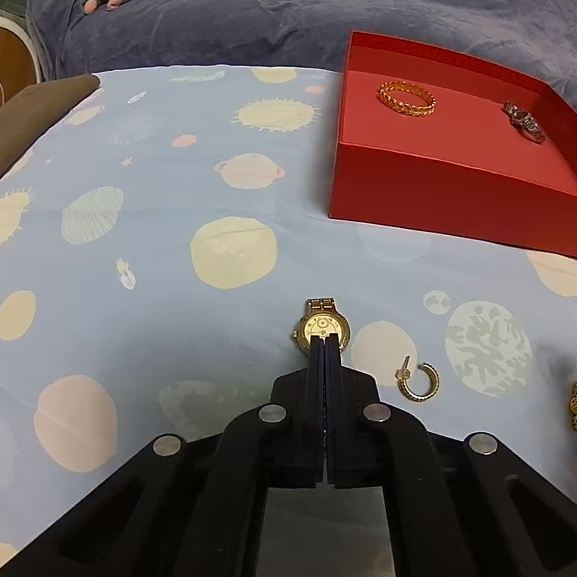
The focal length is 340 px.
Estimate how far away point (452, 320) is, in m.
0.155
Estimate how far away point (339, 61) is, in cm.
64.9
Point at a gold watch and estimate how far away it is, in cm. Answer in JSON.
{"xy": [322, 320], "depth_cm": 14.2}
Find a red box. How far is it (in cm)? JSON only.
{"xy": [455, 170], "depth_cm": 15.1}
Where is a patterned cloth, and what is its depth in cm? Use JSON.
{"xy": [125, 291], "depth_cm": 14.5}
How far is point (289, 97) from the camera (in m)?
0.274
